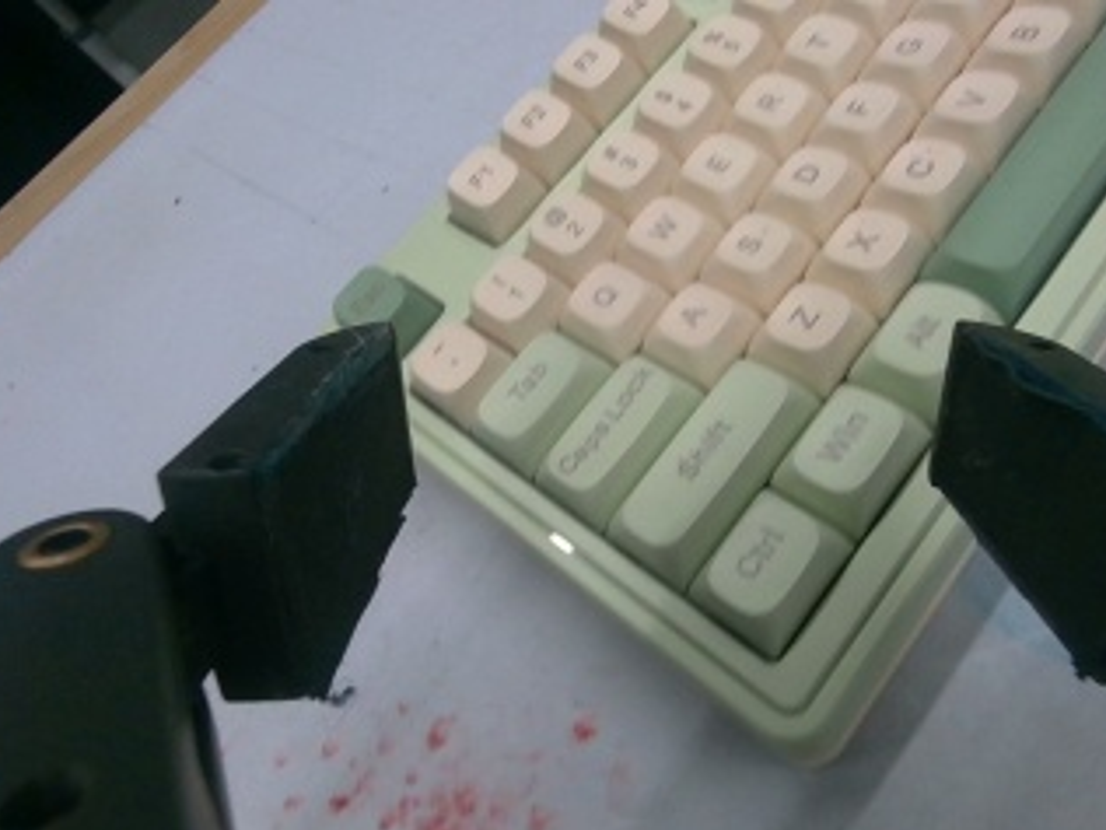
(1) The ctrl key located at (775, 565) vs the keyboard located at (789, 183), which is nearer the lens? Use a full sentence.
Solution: Comparing the ctrl key located at (775, 565) and the keyboard located at (789, 183), the smaller distance from the camera belongs to the ctrl key.
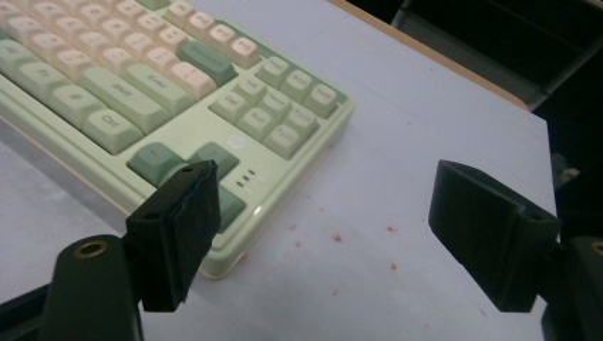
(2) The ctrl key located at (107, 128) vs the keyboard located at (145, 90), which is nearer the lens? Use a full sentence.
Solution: Comparing the ctrl key located at (107, 128) and the keyboard located at (145, 90), the smaller distance from the camera belongs to the ctrl key.
